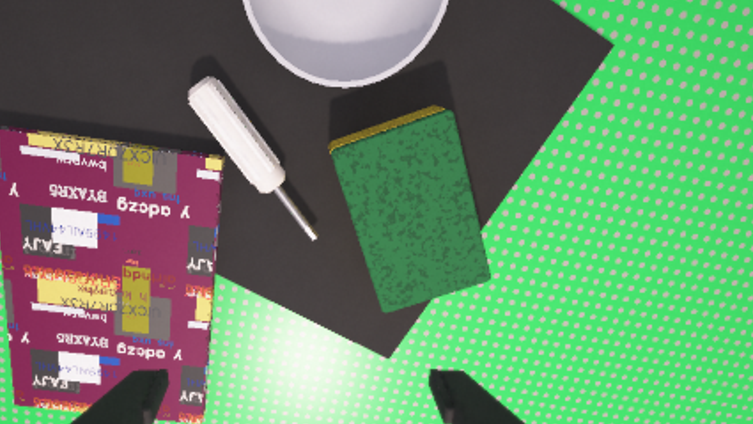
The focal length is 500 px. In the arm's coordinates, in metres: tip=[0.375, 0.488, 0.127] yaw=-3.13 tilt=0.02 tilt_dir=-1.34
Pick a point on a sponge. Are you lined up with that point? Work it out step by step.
Sponge: pixel (411, 208)
Spot straight below the gripper: (301, 199)
Error right in the picture: about 0.065 m
Error up in the picture: about 0.003 m
Picture right, in the arm's axes = (cos(yaw), sin(yaw)) = (cos(-3.13), sin(-3.13)) = (-1.000, -0.012)
Picture up, in the arm's axes = (-sin(yaw), cos(yaw)) = (0.012, -1.000)
Move = error right * picture right + error up * picture up = 0.065 * (-1.000, -0.012) + 0.003 * (0.012, -1.000) = (-0.065, -0.004) m
Goal = tip + move = (0.375, 0.488) + (-0.065, -0.004) = (0.310, 0.484) m
Length of the move = sqrt((-0.065)^2 + (-0.004)^2) = 0.065 m
Lined up (within 0.02 m)? 0.065 >= 0.02, so no
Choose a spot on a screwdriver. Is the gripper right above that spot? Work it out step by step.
Screwdriver: pixel (243, 142)
Spot straight below the gripper: (301, 199)
Error right in the picture: about -0.034 m
Error up in the picture: about 0.038 m
Picture right, in the arm's axes = (cos(yaw), sin(yaw)) = (cos(-3.13), sin(-3.13)) = (-1.000, -0.012)
Picture up, in the arm's axes = (-sin(yaw), cos(yaw)) = (0.012, -1.000)
Move = error right * picture right + error up * picture up = -0.034 * (-1.000, -0.012) + 0.038 * (0.012, -1.000) = (0.034, -0.038) m
Goal = tip + move = (0.375, 0.488) + (0.034, -0.038) = (0.409, 0.450) m
Length of the move = sqrt(0.034^2 + (-0.038)^2) = 0.051 m
Lined up (within 0.02 m)? 0.051 >= 0.02, so no
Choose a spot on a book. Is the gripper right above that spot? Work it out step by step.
Book: pixel (105, 266)
Spot straight below the gripper: (301, 199)
Error right in the picture: about -0.128 m
Error up in the picture: about -0.044 m
Picture right, in the arm's axes = (cos(yaw), sin(yaw)) = (cos(-3.13), sin(-3.13)) = (-1.000, -0.012)
Picture up, in the arm's axes = (-sin(yaw), cos(yaw)) = (0.012, -1.000)
Move = error right * picture right + error up * picture up = -0.128 * (-1.000, -0.012) + (-0.044) * (0.012, -1.000) = (0.127, 0.046) m
Goal = tip + move = (0.375, 0.488) + (0.127, 0.046) = (0.502, 0.534) m
Length of the move = sqrt(0.127^2 + 0.046^2) = 0.135 m
Lined up (within 0.02 m)? 0.135 >= 0.02, so no
